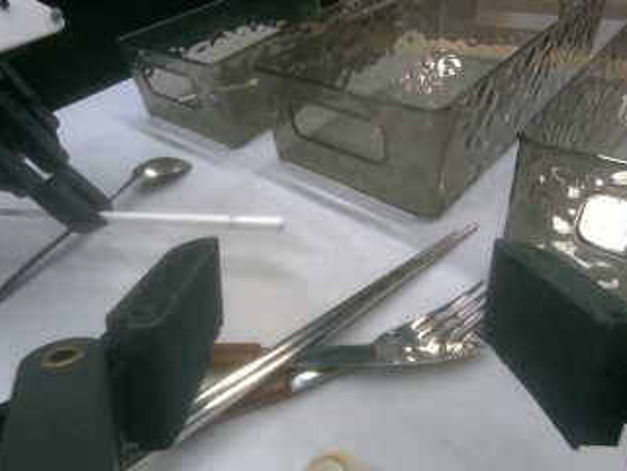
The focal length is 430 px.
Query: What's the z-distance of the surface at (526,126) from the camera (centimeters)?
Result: roughly 19.8 cm
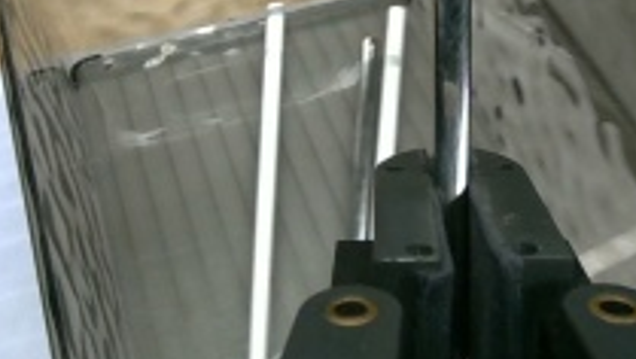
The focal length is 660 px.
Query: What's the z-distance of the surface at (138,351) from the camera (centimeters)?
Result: roughly 21.7 cm
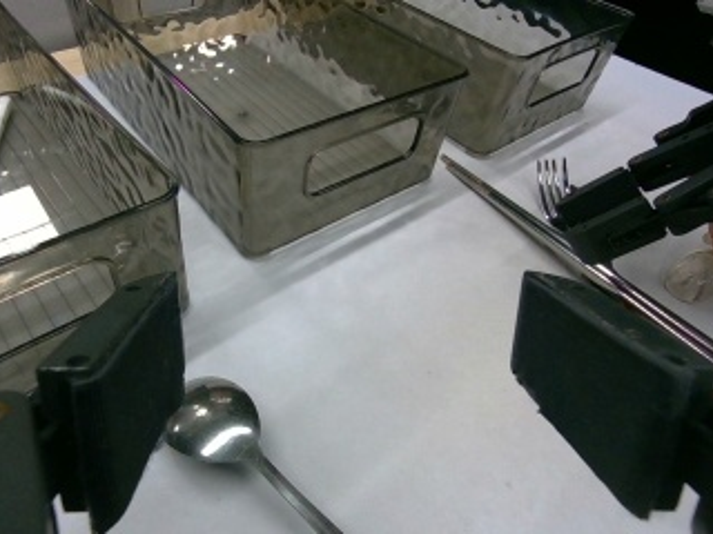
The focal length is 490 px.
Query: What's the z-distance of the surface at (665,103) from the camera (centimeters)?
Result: roughly 46.5 cm
